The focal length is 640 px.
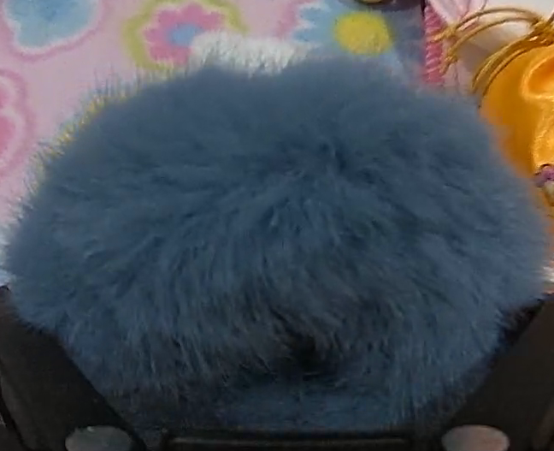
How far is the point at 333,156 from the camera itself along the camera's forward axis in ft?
0.276

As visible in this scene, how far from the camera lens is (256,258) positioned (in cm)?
8.1

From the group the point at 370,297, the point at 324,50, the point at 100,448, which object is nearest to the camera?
the point at 100,448

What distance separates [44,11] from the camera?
24.9cm

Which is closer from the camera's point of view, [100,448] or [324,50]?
[100,448]

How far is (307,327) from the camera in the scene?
0.082m

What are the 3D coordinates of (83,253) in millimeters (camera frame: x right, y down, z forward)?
(-26, 4, 84)

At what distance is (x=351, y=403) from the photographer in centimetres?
8.5

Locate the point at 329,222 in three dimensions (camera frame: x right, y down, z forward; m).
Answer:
(0.007, 0.000, 0.082)

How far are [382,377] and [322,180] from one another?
28mm

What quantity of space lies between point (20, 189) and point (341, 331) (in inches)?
6.00

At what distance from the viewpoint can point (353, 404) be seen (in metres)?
0.084

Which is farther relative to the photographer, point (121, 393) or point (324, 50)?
point (324, 50)

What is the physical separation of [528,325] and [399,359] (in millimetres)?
22

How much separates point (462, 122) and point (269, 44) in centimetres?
17.6

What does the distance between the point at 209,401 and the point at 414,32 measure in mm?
223

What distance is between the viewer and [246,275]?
8.1 cm

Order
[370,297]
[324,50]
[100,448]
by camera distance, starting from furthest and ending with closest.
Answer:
1. [324,50]
2. [370,297]
3. [100,448]

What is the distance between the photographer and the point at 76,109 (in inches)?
8.78

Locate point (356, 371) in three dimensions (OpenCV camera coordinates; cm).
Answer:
(1.0, 2.0, 8.5)

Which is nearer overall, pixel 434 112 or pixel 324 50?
pixel 434 112

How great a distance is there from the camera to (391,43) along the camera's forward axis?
26.2cm
